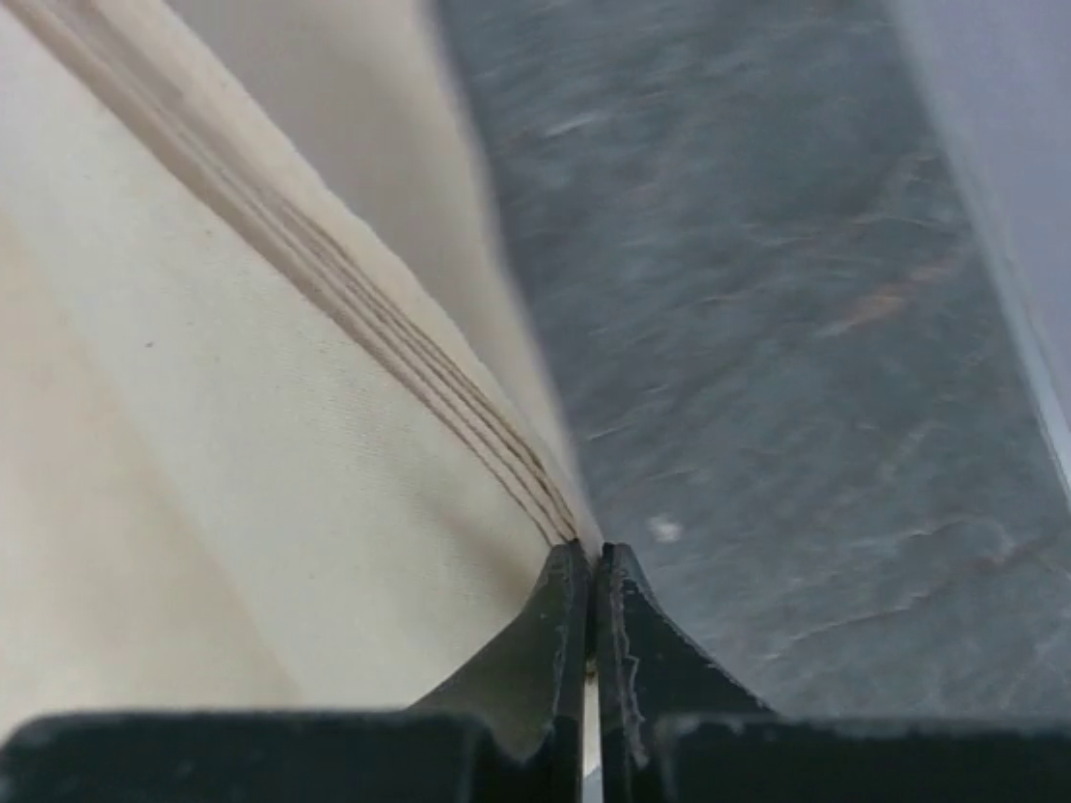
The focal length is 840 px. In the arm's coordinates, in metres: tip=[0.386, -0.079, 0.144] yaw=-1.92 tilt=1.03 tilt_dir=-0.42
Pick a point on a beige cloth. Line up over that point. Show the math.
Beige cloth: at (178, 483)
Spot straight below the gripper: (557, 571)
Gap right in the image ~ -0.116 m
Gap up in the image ~ 0.027 m
Image right, in the arm's axes = (cos(yaw), sin(yaw)) = (cos(-1.92), sin(-1.92)) = (-0.342, -0.940)
Image up, in the arm's axes = (-sin(yaw), cos(yaw)) = (0.940, -0.342)
Move = gap right * image right + gap up * image up = -0.116 * (-0.342, -0.940) + 0.027 * (0.940, -0.342) = (0.065, 0.100) m
Target = tip + move = (0.386, -0.079) + (0.065, 0.100) = (0.451, 0.021) m
Distance to move = sqrt(0.065**2 + 0.100**2) = 0.119 m
Already lined up (within 0.02 m)? 0.119 >= 0.02, so no
